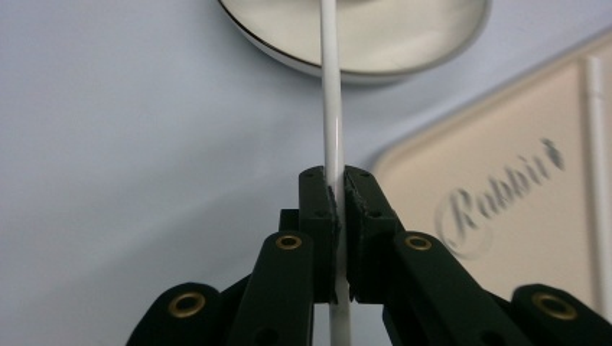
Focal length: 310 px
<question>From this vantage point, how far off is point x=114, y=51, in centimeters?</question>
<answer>Roughly 20 cm</answer>
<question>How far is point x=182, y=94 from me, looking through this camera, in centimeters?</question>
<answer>Roughly 19 cm</answer>
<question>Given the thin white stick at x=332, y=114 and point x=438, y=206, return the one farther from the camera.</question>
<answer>Point x=438, y=206</answer>
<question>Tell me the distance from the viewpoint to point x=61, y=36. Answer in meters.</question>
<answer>Roughly 0.20 m</answer>
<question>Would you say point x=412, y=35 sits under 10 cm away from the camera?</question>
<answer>Nope</answer>
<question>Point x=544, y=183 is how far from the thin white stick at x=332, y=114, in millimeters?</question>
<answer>Roughly 156 mm</answer>
